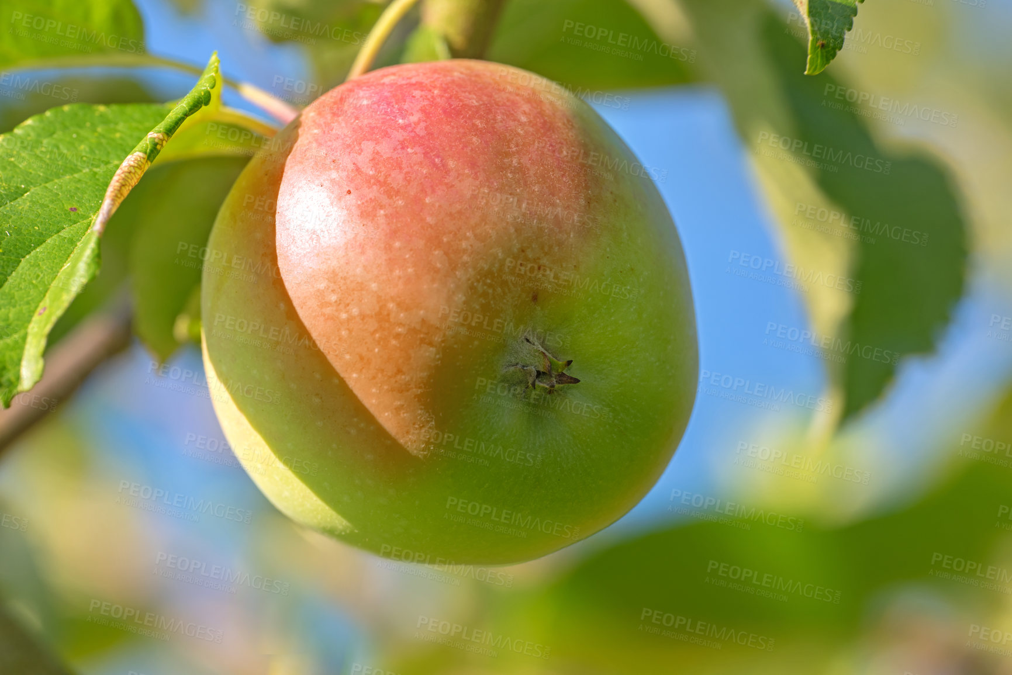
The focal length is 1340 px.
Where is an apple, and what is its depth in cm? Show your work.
Pixel: (448, 319)
Edges: (331, 92), (570, 542)
Size in the image = sqrt((570 - 331)**2 + (542 - 92)**2) = 510 px
Real size ~ 6.9 cm
Depth = focal length * real size / size in the image = 1340 * 6.9 / 510 = 18.1 cm
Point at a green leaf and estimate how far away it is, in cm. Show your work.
Pixel: (173, 241)
Edges: (149, 348), (193, 160)
Size in the image = sqrt((193 - 149)**2 + (348 - 160)**2) = 193 px
Real size ~ 3.5 cm
Depth = focal length * real size / size in the image = 1340 * 3.5 / 193 = 24.3 cm
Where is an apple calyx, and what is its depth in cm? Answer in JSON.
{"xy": [542, 367], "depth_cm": 18.1}
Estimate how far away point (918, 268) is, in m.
0.268
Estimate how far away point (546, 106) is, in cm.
18.9
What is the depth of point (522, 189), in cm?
17.8
